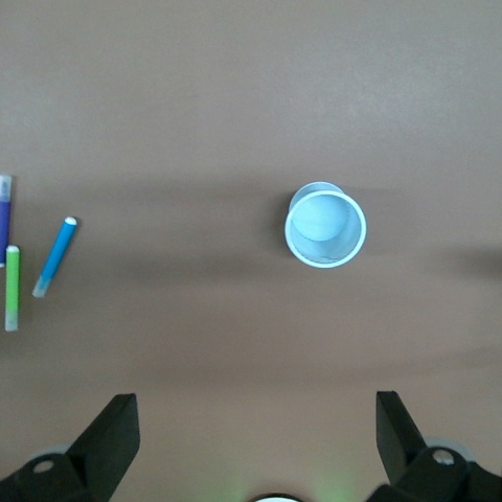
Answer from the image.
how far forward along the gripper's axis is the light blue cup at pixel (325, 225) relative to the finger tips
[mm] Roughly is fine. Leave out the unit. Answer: 391
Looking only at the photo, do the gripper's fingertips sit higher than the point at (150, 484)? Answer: yes
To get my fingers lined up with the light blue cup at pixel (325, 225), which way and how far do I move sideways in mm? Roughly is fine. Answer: right 70
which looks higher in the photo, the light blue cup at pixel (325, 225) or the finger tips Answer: the light blue cup at pixel (325, 225)
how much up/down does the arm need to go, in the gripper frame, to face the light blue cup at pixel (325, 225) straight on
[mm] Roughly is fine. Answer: up 52
